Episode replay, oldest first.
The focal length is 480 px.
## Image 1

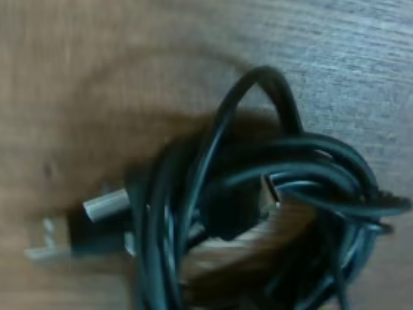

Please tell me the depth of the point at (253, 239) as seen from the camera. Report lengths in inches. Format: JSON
{"answer_in": 6.8}

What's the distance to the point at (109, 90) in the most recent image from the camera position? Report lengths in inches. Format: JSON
{"answer_in": 5.2}

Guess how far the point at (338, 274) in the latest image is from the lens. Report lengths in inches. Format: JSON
{"answer_in": 6.9}

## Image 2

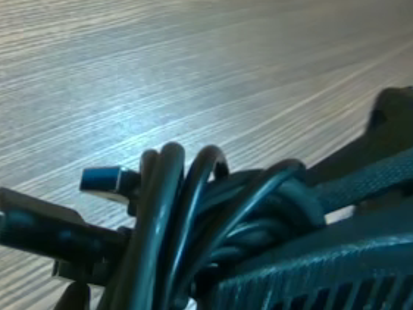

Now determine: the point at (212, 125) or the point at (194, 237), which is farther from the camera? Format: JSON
{"answer": "point at (212, 125)"}

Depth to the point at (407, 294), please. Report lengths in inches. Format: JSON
{"answer_in": 4.4}

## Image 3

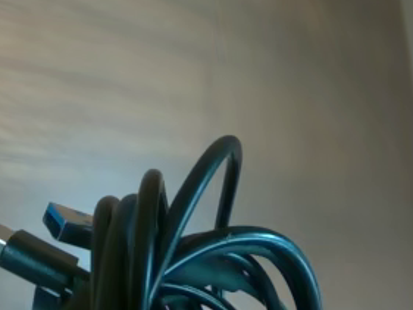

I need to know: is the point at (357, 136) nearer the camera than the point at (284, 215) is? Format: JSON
{"answer": false}

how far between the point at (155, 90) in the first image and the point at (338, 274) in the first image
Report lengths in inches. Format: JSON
{"answer_in": 3.6}

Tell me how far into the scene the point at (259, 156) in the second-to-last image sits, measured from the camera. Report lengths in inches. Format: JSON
{"answer_in": 17.3}

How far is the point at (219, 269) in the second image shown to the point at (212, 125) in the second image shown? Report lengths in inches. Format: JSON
{"answer_in": 12.1}

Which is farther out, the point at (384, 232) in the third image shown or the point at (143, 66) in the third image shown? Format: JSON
{"answer": "point at (384, 232) in the third image shown"}

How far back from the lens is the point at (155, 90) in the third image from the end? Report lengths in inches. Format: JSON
{"answer_in": 5.4}

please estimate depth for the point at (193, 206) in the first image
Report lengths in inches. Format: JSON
{"answer_in": 5.3}

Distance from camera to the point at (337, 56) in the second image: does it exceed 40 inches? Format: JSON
{"answer": false}

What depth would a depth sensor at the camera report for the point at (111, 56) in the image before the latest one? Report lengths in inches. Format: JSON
{"answer_in": 13.7}

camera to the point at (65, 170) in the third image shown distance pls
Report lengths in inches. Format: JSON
{"answer_in": 13.4}

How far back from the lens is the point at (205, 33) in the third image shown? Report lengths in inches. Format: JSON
{"answer_in": 19.2}

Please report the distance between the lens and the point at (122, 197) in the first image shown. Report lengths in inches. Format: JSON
{"answer_in": 5.7}

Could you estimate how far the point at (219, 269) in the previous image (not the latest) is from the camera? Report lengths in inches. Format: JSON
{"answer_in": 4.1}

